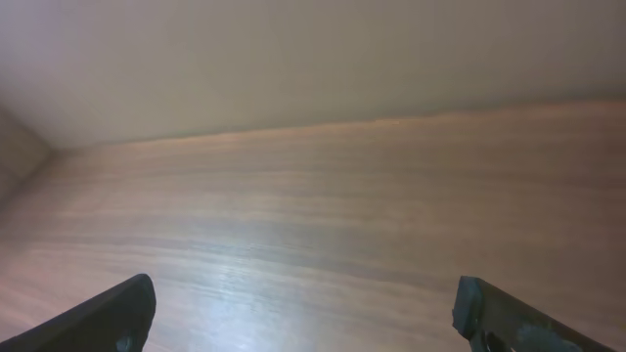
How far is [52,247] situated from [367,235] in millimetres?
565

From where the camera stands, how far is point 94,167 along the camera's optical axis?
708mm

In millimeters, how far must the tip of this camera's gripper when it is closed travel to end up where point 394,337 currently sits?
211

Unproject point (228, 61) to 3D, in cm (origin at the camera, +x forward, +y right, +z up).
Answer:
(47.3, -12.2, 17.1)

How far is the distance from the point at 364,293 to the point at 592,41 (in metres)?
0.337

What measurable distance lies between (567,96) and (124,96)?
70.3 cm

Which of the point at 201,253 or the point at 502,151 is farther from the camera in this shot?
the point at 201,253

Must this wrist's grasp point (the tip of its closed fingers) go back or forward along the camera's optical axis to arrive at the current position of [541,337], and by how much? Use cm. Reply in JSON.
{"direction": "back", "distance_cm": 3.2}

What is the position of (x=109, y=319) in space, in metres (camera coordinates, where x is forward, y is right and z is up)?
(0.073, -0.046, -0.033)

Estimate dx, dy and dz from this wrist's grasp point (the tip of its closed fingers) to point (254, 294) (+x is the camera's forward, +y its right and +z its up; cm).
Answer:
(24.7, -5.9, -9.4)

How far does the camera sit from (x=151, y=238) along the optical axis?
1.546 ft

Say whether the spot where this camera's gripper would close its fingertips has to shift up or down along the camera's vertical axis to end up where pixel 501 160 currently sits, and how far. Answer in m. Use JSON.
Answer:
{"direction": "up", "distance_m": 0.050}

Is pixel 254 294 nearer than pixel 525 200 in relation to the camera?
No

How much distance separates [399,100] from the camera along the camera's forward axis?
0.435 m

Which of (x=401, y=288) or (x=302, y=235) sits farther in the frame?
(x=302, y=235)

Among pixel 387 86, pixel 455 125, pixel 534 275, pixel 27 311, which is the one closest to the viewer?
pixel 534 275

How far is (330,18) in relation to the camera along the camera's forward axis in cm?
37.6

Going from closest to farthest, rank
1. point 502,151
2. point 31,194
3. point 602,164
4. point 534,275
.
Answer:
point 534,275
point 602,164
point 502,151
point 31,194

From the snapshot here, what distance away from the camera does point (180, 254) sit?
42.5cm

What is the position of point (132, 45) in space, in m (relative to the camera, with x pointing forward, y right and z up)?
(0.504, -0.284, 0.208)

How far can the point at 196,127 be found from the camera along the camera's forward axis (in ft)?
2.030

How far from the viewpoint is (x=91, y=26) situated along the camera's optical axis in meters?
0.498

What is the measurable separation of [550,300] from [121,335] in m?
0.290

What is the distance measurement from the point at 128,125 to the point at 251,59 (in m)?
0.388

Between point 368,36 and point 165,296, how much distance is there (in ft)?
1.316

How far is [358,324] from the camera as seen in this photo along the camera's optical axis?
0.283m

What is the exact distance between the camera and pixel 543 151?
0.326 m
